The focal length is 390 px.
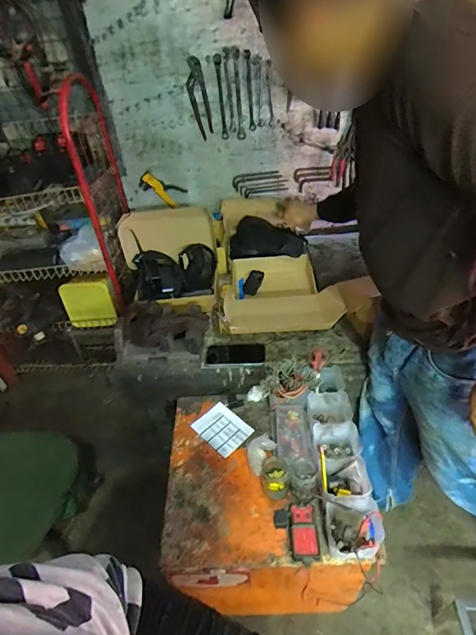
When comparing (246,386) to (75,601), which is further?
(246,386)

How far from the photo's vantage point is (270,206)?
1474mm

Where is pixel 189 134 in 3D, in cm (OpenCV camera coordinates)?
(-16.2, -61.6, 130.6)

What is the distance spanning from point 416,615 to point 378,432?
51.3 cm

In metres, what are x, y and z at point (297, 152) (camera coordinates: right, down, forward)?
(0.206, -0.573, 1.352)

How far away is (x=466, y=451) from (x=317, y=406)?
0.349 meters

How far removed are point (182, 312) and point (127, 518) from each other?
2.474 feet

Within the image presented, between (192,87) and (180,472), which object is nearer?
(180,472)

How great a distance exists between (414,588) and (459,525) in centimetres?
26.1

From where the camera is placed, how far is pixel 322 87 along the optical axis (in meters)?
0.691

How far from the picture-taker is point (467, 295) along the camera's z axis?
2.115 ft

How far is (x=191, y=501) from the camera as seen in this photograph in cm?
91.9

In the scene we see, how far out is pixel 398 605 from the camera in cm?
114.0

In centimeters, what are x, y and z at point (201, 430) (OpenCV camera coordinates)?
(-9.8, 30.8, 106.3)

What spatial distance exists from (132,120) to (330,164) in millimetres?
693

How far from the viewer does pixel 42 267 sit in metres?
1.401

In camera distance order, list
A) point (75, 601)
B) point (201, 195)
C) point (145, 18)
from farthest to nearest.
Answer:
1. point (201, 195)
2. point (145, 18)
3. point (75, 601)

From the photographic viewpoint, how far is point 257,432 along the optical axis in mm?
1030

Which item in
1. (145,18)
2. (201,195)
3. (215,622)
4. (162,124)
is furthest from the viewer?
(201,195)

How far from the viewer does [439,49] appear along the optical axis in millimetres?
465

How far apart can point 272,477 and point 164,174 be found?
107.8cm

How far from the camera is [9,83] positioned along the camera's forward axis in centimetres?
119.1

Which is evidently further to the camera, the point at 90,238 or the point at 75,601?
the point at 90,238
